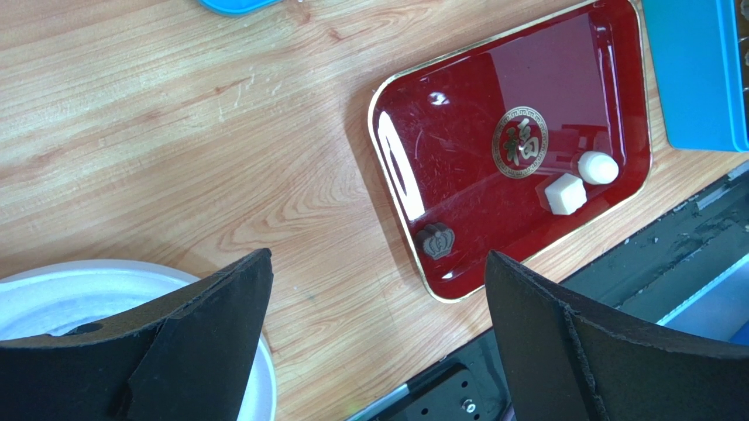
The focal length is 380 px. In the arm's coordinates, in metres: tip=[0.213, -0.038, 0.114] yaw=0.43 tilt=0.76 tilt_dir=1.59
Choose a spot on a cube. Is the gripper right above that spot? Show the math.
Cube: at (566, 193)
Going straight down, the gripper lands at: (319, 212)
Gap right in the image ≈ 0.194 m
Gap up in the image ≈ 0.007 m
Image right, in the arm's axes = (cos(yaw), sin(yaw)) = (cos(0.43), sin(0.43)) = (0.909, 0.417)
Image up, in the arm's axes = (-sin(yaw), cos(yaw)) = (-0.417, 0.909)
Move = gap right * image right + gap up * image up = 0.194 * (0.909, 0.417) + 0.007 * (-0.417, 0.909) = (0.173, 0.087) m
Target = tip + move = (0.213, -0.038) + (0.173, 0.087) = (0.386, 0.049) m
Distance to move = sqrt(0.173^2 + 0.087^2) = 0.194 m
Lined up (within 0.02 m)? 0.194 >= 0.02, so no
